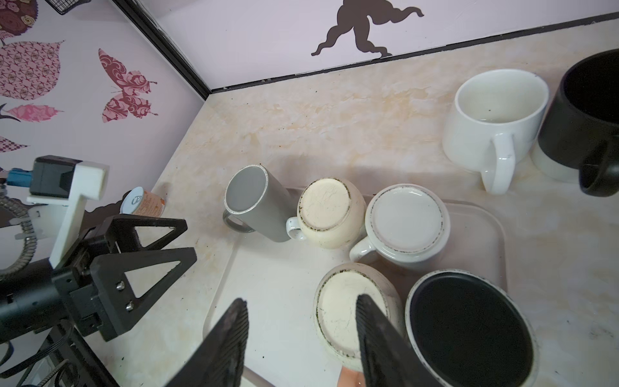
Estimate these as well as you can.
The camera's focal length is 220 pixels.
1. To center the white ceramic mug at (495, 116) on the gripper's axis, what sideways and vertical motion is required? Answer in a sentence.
You'd move 11.3 inches right and 1.1 inches up.
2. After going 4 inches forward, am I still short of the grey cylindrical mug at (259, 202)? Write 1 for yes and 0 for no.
1
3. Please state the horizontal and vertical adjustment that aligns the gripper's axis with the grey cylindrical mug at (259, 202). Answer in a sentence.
It's 2.0 inches left and 2.3 inches down.
